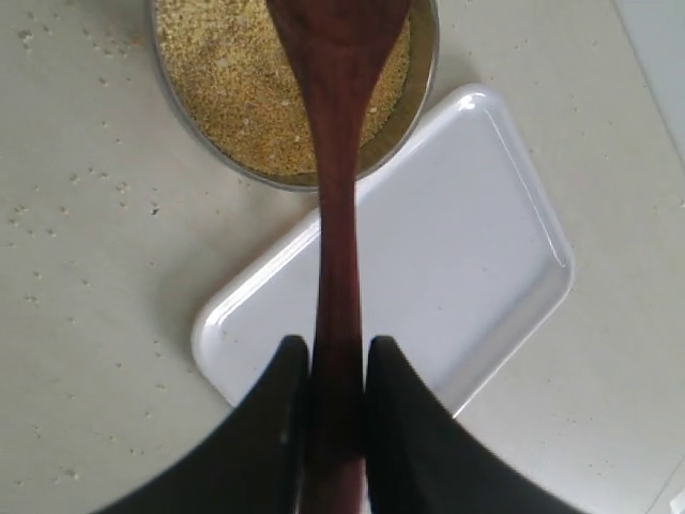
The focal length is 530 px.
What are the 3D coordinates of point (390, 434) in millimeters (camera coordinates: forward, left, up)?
(81, -8, -31)

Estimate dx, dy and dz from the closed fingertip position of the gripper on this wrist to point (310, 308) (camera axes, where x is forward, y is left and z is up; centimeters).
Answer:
(21.5, 1.8, -1.5)

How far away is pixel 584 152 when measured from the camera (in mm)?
422

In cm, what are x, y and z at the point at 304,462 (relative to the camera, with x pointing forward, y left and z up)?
(9.7, 0.7, -4.2)

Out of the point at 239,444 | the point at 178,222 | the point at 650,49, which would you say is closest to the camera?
the point at 239,444

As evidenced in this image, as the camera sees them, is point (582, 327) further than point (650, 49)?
Yes

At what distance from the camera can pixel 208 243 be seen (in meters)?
0.299

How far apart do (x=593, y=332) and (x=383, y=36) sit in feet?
1.400

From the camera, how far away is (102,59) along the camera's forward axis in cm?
25.9

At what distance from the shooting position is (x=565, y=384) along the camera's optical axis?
1.514 feet

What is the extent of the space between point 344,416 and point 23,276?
22.5 centimetres

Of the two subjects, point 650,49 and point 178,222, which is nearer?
point 178,222

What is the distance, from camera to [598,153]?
430 mm

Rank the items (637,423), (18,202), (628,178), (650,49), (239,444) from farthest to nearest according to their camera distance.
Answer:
(637,423) → (628,178) → (650,49) → (18,202) → (239,444)

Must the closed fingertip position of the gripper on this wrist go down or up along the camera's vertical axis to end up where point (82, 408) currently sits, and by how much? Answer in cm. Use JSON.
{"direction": "down", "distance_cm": 6.1}

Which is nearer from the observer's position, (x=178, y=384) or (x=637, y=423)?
(x=178, y=384)

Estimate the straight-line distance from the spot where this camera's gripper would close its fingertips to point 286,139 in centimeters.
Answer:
16.8

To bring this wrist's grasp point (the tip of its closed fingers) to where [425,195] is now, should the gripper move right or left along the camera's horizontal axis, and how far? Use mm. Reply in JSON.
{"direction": "right", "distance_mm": 59}

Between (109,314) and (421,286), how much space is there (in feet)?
0.656

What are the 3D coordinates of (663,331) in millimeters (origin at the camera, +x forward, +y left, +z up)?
(513, -311, -93)

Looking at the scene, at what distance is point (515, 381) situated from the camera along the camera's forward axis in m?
0.432

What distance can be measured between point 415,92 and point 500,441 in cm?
30.7

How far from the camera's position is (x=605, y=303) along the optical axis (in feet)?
1.531

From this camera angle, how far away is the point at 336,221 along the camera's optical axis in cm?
10.8

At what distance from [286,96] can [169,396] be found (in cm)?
18.1

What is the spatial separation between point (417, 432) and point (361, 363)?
27 millimetres

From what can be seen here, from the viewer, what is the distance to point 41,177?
10.12 inches
